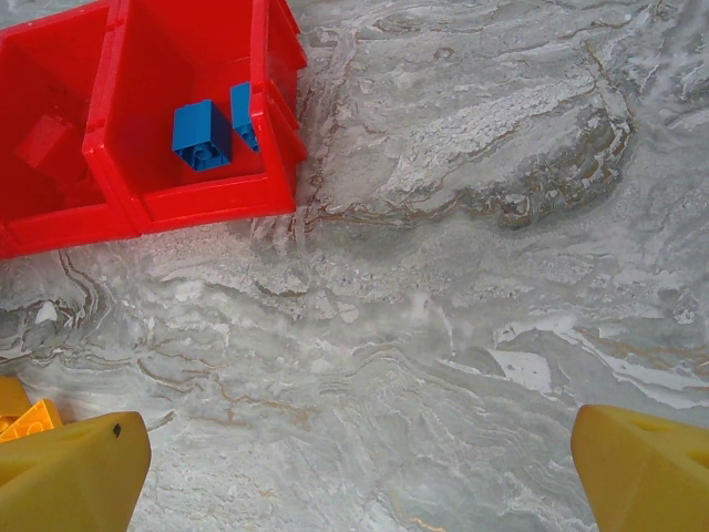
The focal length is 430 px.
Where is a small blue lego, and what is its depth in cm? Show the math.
Pixel: (203, 130)
Endpoints: (202, 102), (202, 170)
Apparent size = 170 - 102 = 68 px
Actual size ~ 5.0 cm
Distance from the camera = focal length * actual size / apparent size = 430 * 5.0 / 68 = 31.6 cm
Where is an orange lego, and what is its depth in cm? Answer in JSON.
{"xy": [40, 418], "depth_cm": 29.3}
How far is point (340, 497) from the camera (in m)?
0.248
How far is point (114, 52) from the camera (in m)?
0.301
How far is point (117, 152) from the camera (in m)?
0.284
